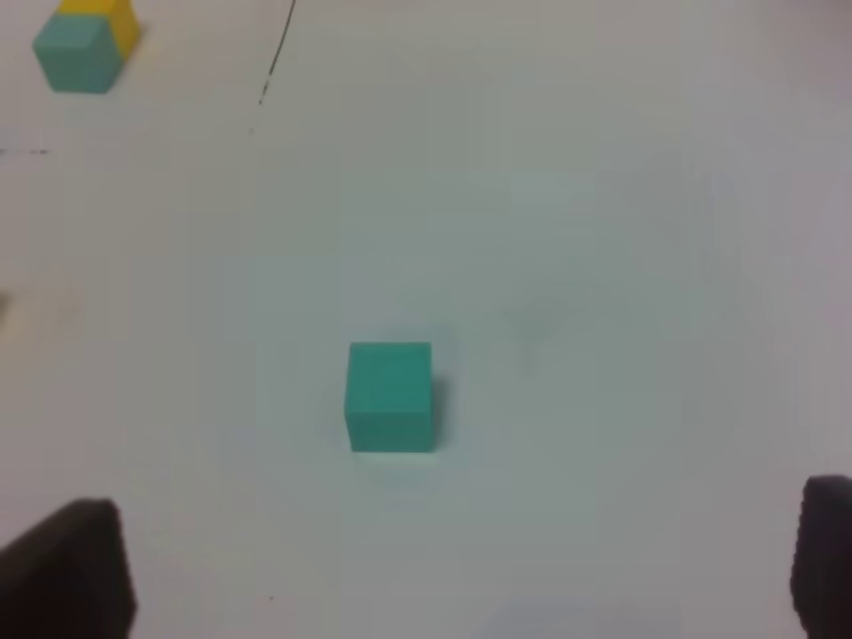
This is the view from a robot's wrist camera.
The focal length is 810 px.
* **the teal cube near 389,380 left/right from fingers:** 1.4 cm left
